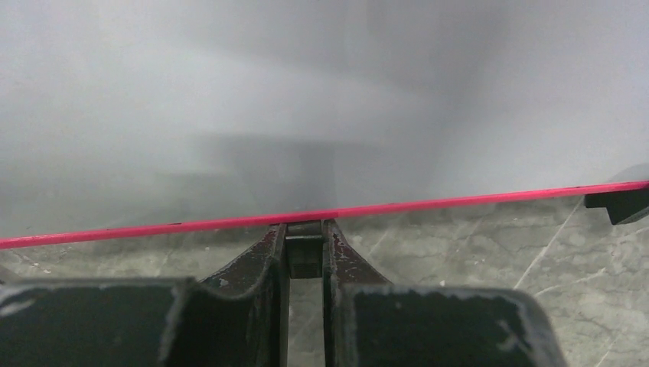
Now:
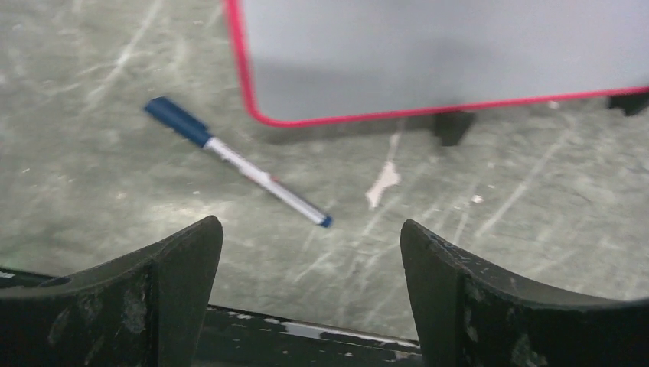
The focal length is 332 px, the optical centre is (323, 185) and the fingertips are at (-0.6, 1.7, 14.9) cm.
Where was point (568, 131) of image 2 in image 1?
[563, 230]
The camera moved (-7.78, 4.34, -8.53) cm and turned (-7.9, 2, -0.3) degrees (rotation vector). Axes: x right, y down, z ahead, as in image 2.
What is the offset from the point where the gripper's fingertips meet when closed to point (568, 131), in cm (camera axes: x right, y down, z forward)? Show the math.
Match in image 1: (563, 230)
Lens distortion: small
Without the rotation = (563, 230) rotated by (7.9, -2, 0.3) degrees = (544, 185)
Parallax in y = 185 - 131 = 54 px
Pixels from centre = 185 - 185 = 0 px
Depth = (focal length · move down - pixels from centre · move ahead) / parallax = (332 · 4.34 - 0 · (-8.53)) / 54 = (1440.88 - 0) / 54 = 1440.88 / 54 = 26.7 cm
Right of the camera ≈ 20.0 cm
Down from the camera ≈ -4.4 cm
From the fingertips = (right, down, depth) - fingertips = (20.0, -4.4, 26.7) - (-0.6, 1.7, 14.9) = (20.6, -6.1, 11.8) cm
Would closing now pinch that exact spot? no
